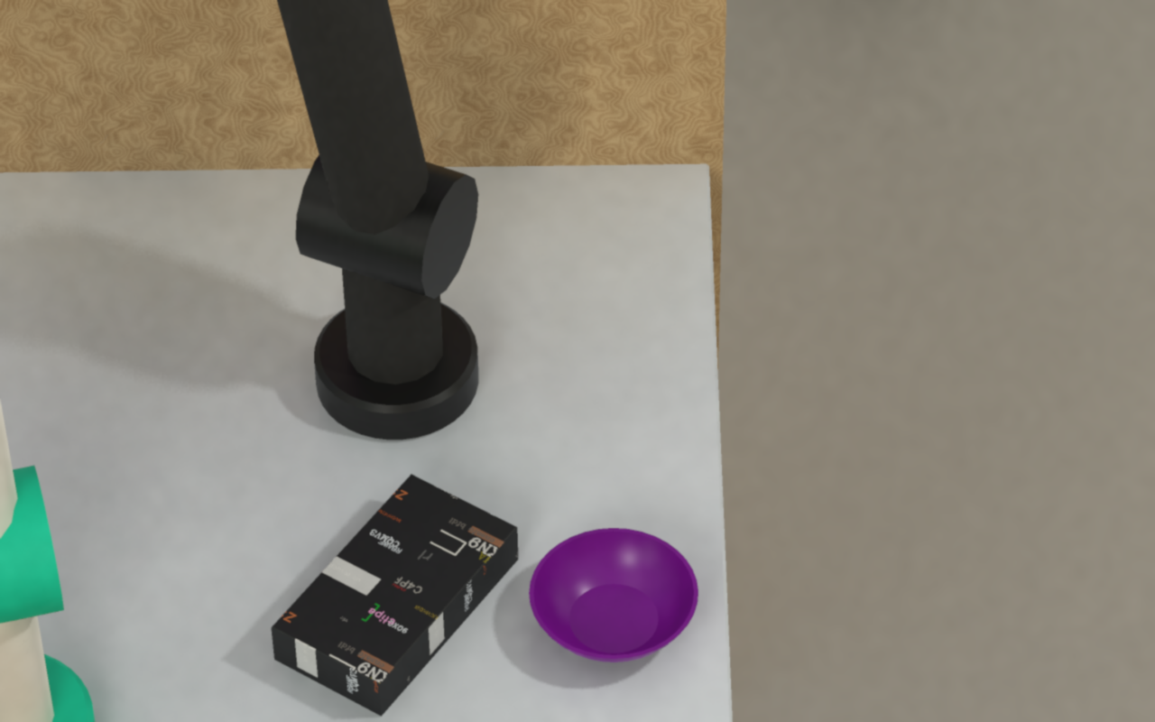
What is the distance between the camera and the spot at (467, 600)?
I'd estimate 8.8 feet.
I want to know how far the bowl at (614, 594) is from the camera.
I'd say 8.9 feet.
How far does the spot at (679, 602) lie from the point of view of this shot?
I'd say 8.8 feet.
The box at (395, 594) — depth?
About 8.7 feet from the camera.
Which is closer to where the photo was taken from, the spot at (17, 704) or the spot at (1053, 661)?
It looks like the spot at (17, 704) is nearer.
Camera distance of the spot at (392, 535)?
Its depth is about 8.9 feet.
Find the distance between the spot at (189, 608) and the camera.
The camera is 8.9 feet from the spot at (189, 608).
